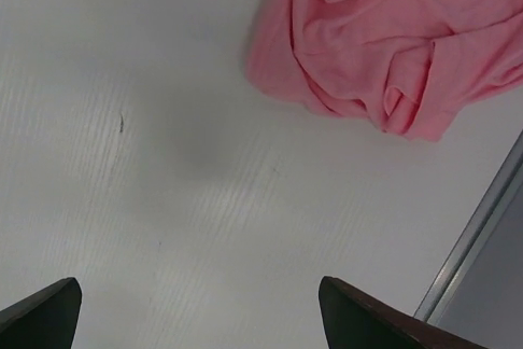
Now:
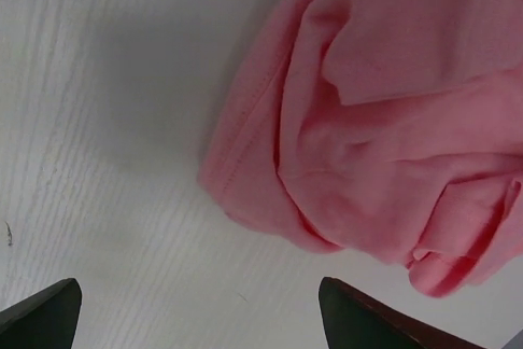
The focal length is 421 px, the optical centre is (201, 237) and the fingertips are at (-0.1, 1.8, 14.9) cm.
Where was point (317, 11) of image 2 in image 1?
out of view
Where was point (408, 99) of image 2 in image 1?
out of view
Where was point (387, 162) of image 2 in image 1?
[358, 44]
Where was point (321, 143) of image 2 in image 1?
[317, 31]
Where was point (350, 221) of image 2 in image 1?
[341, 81]
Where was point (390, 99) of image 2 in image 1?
out of view
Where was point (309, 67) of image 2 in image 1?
out of view
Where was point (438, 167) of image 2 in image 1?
[387, 43]
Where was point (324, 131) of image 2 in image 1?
[318, 25]
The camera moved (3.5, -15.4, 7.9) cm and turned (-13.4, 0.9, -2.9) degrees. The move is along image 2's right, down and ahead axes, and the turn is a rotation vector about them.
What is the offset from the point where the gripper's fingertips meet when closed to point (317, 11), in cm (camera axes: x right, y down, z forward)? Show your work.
Match in image 1: out of view, so can't triangulate
Estimated depth ≈ 13.4 cm
Right of the camera ≈ 3.8 cm
Down from the camera ≈ -7.3 cm
Offset = (right, down, depth) - fingertips = (3.8, -7.3, 13.4) - (-0.1, 1.8, 14.9) = (3.9, -9.1, -1.5) cm
If I closed now, would that point be between the fingertips? no
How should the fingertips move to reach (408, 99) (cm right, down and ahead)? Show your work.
Match in image 1: out of view, so can't triangulate
Estimated depth ≈ 14.2 cm
Right of the camera = (x - centre x) · depth / focal length = (408 - 201) · 14.2 / 421 = 7.0 cm
Down from the camera = (y - centre y) · depth / focal length = (99 - 237) · 14.2 / 421 = -4.7 cm
Offset = (right, down, depth) - fingertips = (7.0, -4.7, 14.2) - (-0.1, 1.8, 14.9) = (7.1, -6.5, -0.7) cm
If I closed now, would that point be between the fingertips? no
